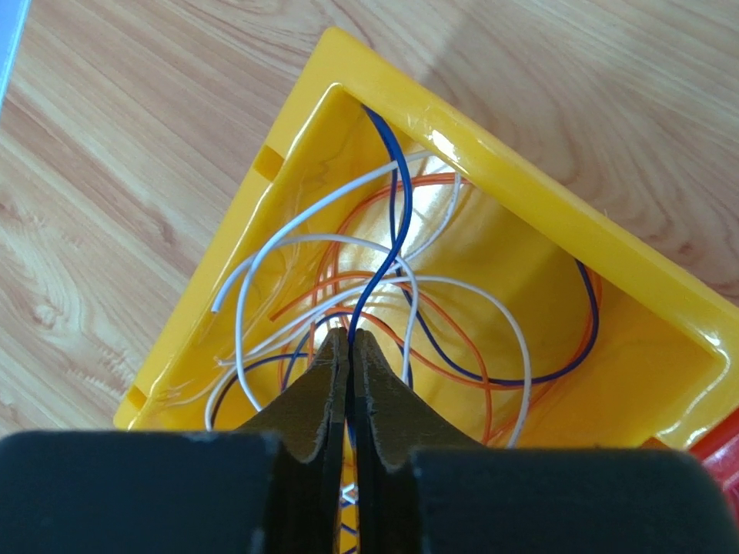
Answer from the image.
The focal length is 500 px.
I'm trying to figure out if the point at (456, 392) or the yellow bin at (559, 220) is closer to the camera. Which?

The closer one is the yellow bin at (559, 220).

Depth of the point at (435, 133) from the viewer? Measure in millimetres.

Its depth is about 113 millimetres.

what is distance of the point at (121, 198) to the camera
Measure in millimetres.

Its depth is about 237 millimetres.

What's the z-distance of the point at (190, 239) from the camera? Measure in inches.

The point at (190, 239) sits about 9.1 inches away.

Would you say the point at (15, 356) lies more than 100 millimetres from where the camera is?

Yes

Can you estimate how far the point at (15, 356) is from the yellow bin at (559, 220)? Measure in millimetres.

Close to 313 millimetres.

